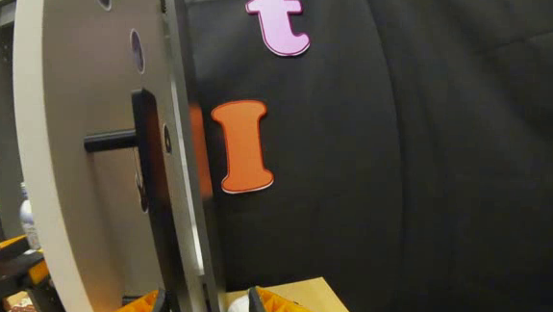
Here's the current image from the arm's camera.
[request] For this image, is the camera closer to the surface at (x=233, y=29) or not, when compared with the surface at (x=36, y=84)?
(A) No (B) Yes
[reply] (A) No
[request] Work out how far the surface at (x=349, y=13) is from the camera's viewpoint.
(A) 515 millimetres (B) 1011 millimetres
[reply] (B) 1011 millimetres
[request] how far is it the surface at (x=462, y=190) to the surface at (x=349, y=13)
(A) 4121 millimetres (B) 1376 millimetres (C) 795 millimetres (D) 2381 millimetres
[reply] (C) 795 millimetres
[request] What's the depth to the surface at (x=432, y=55)?
(A) 1554 millimetres (B) 337 millimetres (C) 934 millimetres (D) 561 millimetres
[reply] (C) 934 millimetres
[request] Of the surface at (x=462, y=190) and the surface at (x=111, y=255), which lies nearer to the camera?
(A) the surface at (x=111, y=255) (B) the surface at (x=462, y=190)
[reply] (A) the surface at (x=111, y=255)
[request] What distance separates the surface at (x=406, y=210) from the surface at (x=233, y=29)?
(A) 286 millimetres (B) 901 millimetres (C) 507 millimetres
[reply] (B) 901 millimetres
[request] How far off is the surface at (x=406, y=210) from whoever took this picture?
(A) 2253 millimetres (B) 1520 millimetres (C) 1025 millimetres
[reply] (C) 1025 millimetres
